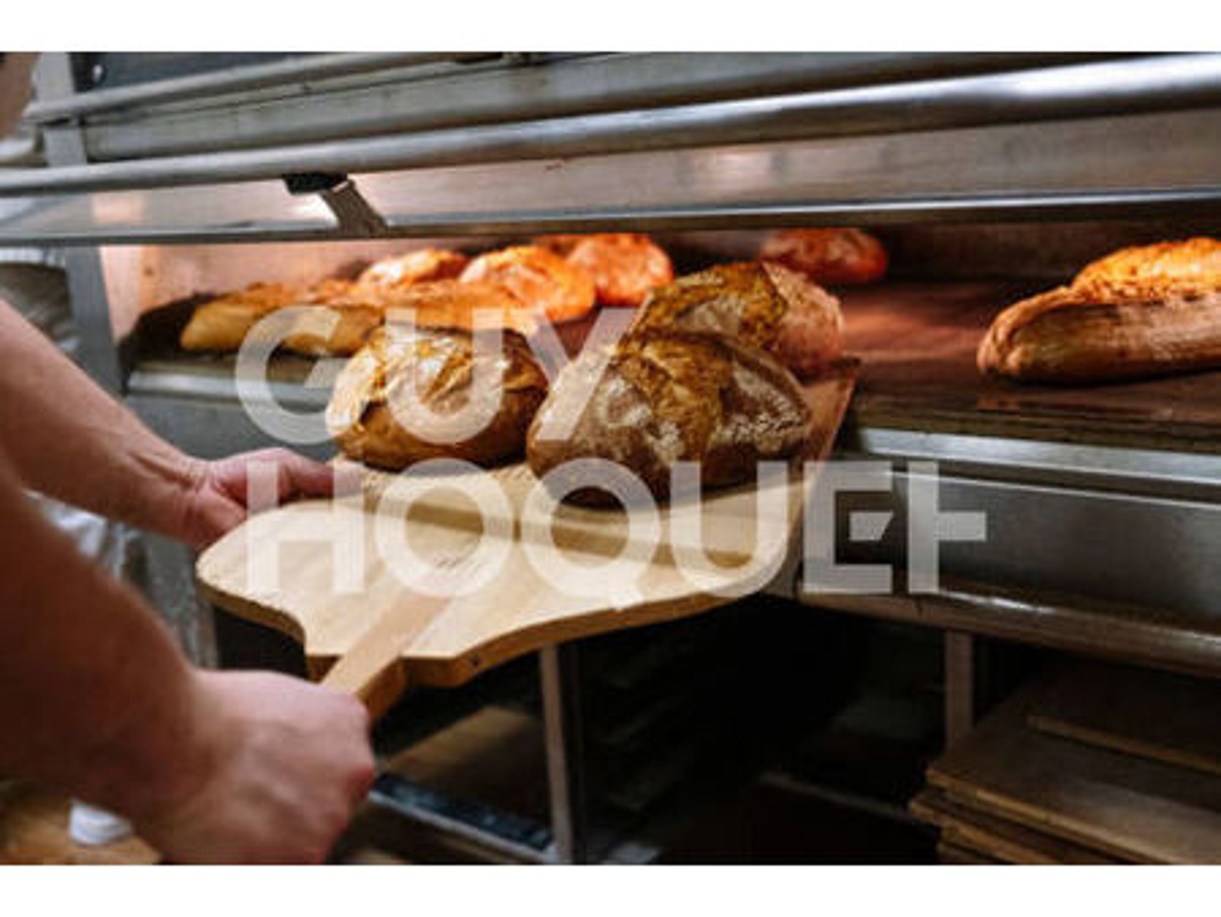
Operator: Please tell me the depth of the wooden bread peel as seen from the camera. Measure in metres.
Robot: 1.30 m
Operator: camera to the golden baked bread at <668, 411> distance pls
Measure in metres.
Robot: 1.44 m
